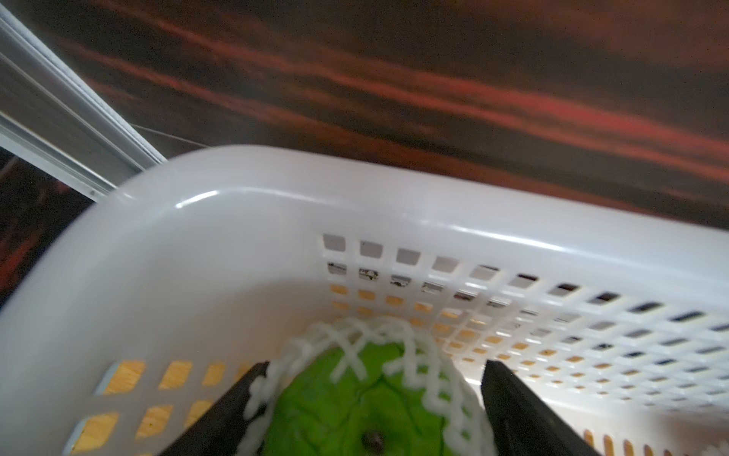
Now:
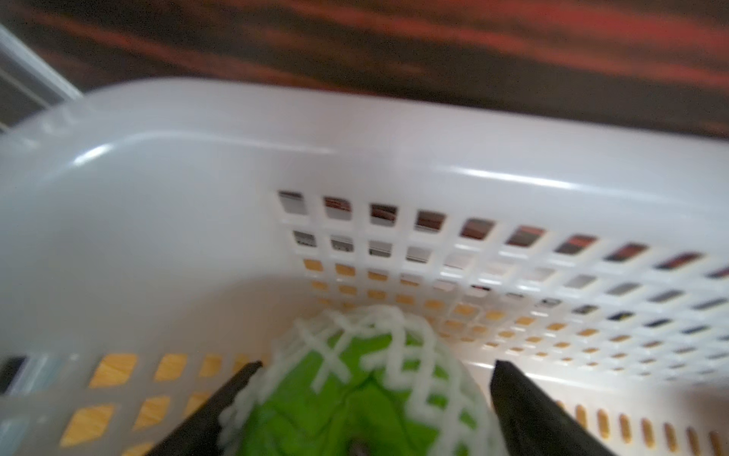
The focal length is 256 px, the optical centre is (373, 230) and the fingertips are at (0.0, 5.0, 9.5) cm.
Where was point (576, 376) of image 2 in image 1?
[565, 397]
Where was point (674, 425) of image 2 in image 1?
[653, 447]
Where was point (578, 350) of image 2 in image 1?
[566, 374]
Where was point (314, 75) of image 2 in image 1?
[341, 125]
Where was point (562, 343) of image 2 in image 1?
[552, 367]
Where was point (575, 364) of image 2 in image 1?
[564, 387]
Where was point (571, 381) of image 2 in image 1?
[561, 402]
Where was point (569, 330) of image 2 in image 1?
[559, 356]
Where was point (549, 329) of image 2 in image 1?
[541, 354]
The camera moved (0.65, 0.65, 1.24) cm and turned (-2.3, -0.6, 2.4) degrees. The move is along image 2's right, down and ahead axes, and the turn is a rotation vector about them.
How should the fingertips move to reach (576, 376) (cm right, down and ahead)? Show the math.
Match in image 1: (565, 397)
Lens distortion: small
Corrected for the turn = (565, 397) rotated by (2.3, 0.6, -2.4) degrees = (571, 376)
Parallax in x = 571 - 576 = -5 px, too small to triangulate
Depth by eye ≈ 11.7 cm
Right of the camera ≈ 9.3 cm
Down from the camera ≈ 6.2 cm
Offset = (right, down, depth) - fingertips = (9.3, 6.2, 11.7) - (0.0, 5.0, 9.5) = (9.3, 1.2, 2.2) cm
Between the fingers? no
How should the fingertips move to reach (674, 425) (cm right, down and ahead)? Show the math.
Match in image 1: (653, 447)
Lens distortion: small
Corrected for the turn = (653, 447) rotated by (2.3, 0.6, -2.4) degrees = (658, 421)
Parallax in x = 658 - 674 = -16 px
Pixels from centre = 658 - 373 = 285 px
Depth = (focal length · move right - pixels from centre · move ahead) / parallax = (256 · 0.65 - 285 · 1.24) / (-16) = (166.4 - 353.4) / (-16) = -187 / (-16) = 11.7 cm
Right of the camera ≈ 13.9 cm
Down from the camera ≈ 8.4 cm
Offset = (right, down, depth) - fingertips = (13.9, 8.4, 11.7) - (0.0, 5.0, 9.5) = (13.9, 3.4, 2.2) cm
Between the fingers? no
